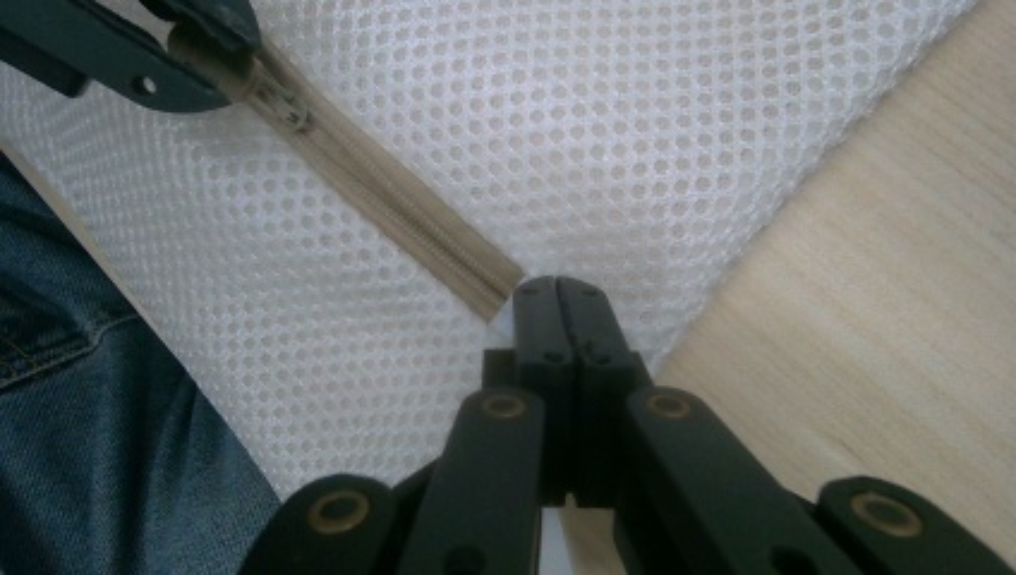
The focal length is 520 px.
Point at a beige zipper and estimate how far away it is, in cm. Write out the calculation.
Pixel: (475, 257)
Endpoints: (327, 180), (366, 134)
Span in the image = √((366 − 327)² + (180 − 134)²) = 60 px
Real span ≈ 1.4 cm
Depth = focal length × real span ÷ span in the image = 520 × 1.4 ÷ 60 = 12.1 cm
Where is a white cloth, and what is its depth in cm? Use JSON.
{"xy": [614, 125], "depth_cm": 11.0}
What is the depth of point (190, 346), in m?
0.127
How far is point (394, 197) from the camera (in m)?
0.117
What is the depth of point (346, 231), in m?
0.118
